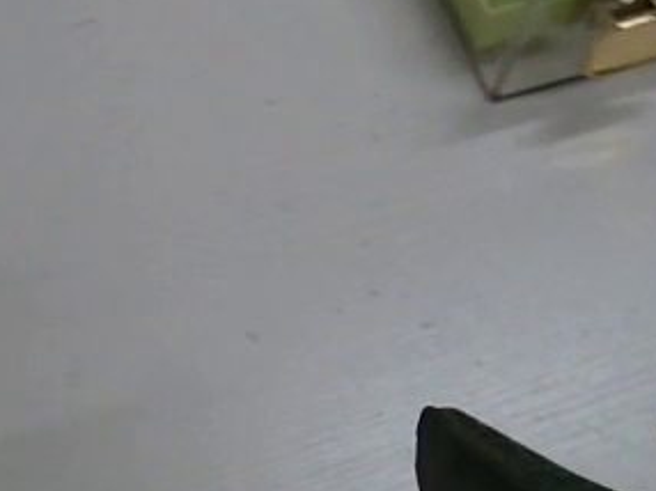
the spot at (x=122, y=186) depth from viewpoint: 0.32 meters.
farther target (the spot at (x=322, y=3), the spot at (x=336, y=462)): The spot at (x=322, y=3).
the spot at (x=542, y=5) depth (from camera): 0.31 meters.
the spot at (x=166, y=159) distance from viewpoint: 0.32 meters.
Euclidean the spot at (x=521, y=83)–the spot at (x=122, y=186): 0.15 meters.
